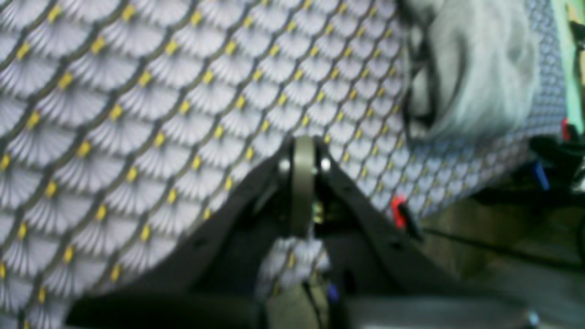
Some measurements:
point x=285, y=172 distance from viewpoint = 3.9 in
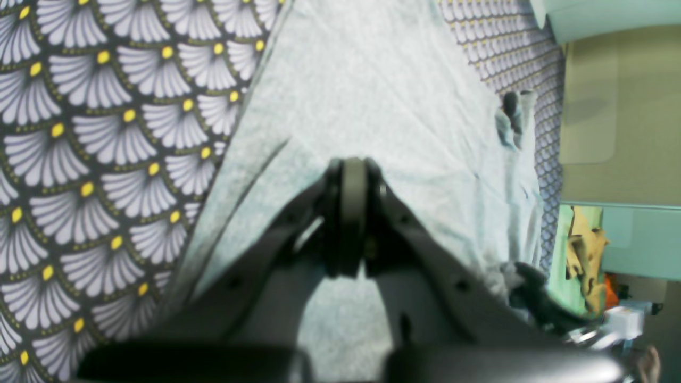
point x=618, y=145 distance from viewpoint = 27.0 in
